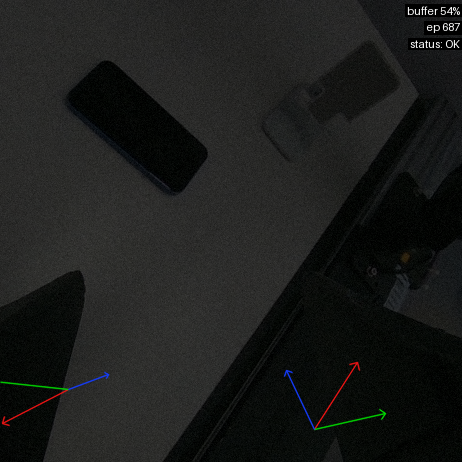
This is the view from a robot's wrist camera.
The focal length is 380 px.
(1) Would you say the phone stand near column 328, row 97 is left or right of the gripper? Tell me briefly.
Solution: That's right.
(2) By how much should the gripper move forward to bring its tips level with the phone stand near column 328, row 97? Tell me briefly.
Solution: The phone stand near column 328, row 97: 32.2 centimeters.
